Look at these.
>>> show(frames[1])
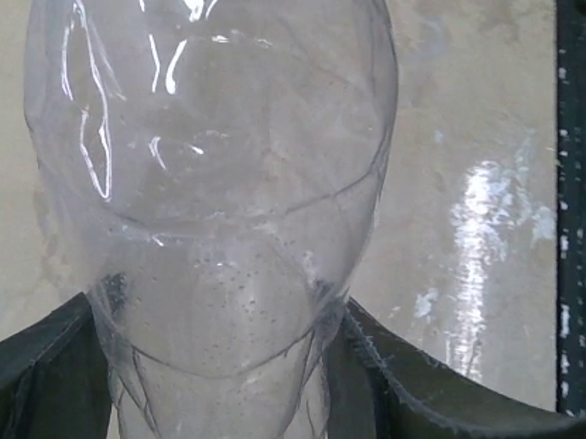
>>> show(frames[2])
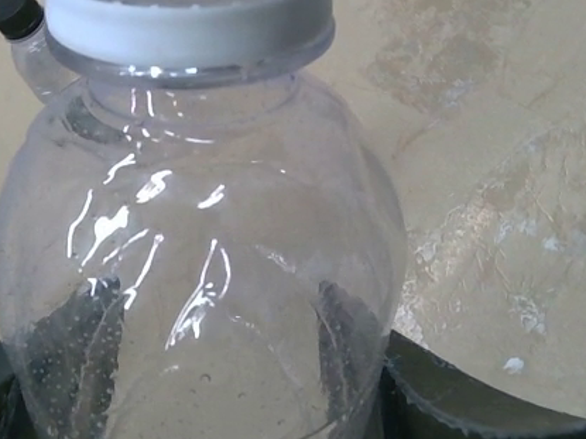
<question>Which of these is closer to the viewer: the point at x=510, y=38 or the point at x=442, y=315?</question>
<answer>The point at x=442, y=315</answer>
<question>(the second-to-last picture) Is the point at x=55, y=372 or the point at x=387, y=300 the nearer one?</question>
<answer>The point at x=55, y=372</answer>
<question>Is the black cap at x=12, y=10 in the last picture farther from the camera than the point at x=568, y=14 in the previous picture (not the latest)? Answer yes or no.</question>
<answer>No</answer>
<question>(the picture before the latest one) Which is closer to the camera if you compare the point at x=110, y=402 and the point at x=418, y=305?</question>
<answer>The point at x=110, y=402</answer>
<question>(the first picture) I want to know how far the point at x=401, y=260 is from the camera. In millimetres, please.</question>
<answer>Around 337 millimeters</answer>
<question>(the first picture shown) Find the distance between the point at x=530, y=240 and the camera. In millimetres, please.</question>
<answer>Around 334 millimeters</answer>
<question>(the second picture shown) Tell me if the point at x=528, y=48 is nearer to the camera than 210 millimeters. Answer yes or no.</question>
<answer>No</answer>
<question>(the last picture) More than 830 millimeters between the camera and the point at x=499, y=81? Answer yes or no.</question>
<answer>No</answer>
